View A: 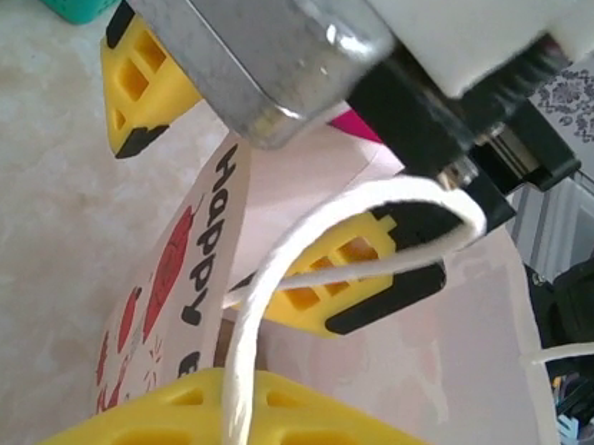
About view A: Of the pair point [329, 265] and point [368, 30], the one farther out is point [329, 265].
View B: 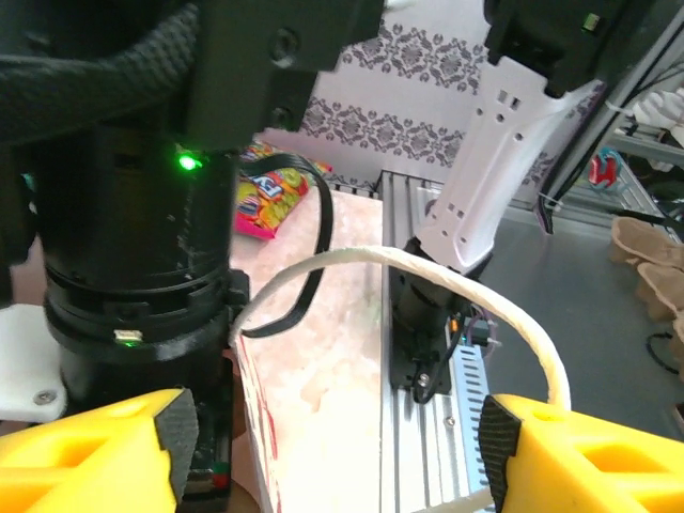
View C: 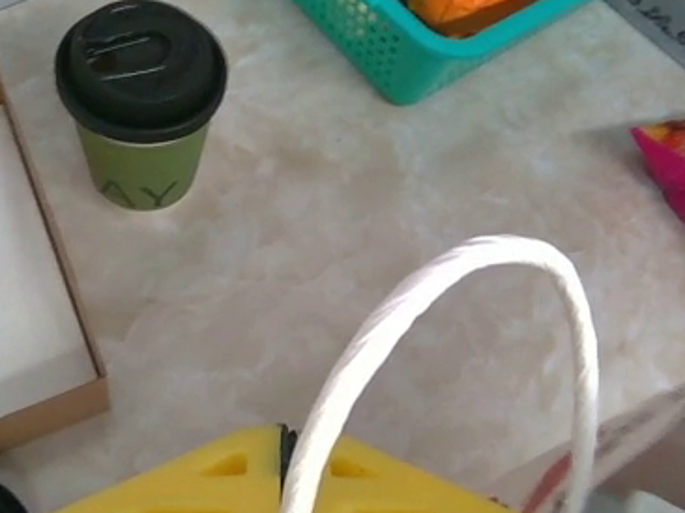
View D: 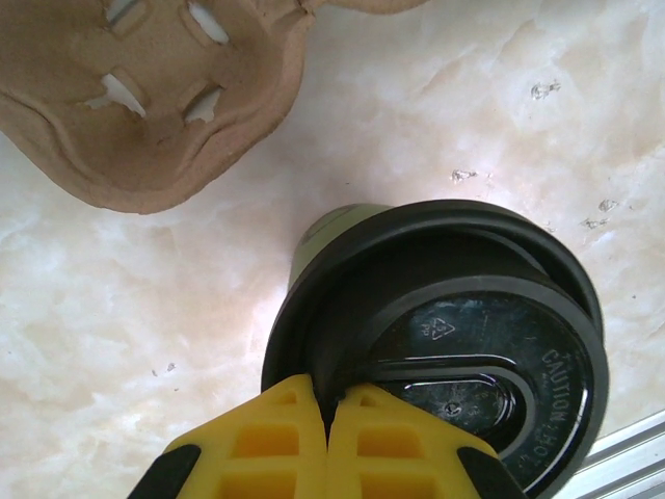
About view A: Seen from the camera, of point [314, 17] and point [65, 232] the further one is point [65, 232].
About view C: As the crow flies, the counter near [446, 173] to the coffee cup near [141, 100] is 24.4 cm.
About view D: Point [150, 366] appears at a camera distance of 21.6 cm.
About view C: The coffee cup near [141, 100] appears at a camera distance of 34.4 cm.
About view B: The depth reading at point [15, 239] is 9.1 cm.
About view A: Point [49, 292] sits 38.5 cm from the camera.
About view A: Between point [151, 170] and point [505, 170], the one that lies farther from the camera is point [151, 170].
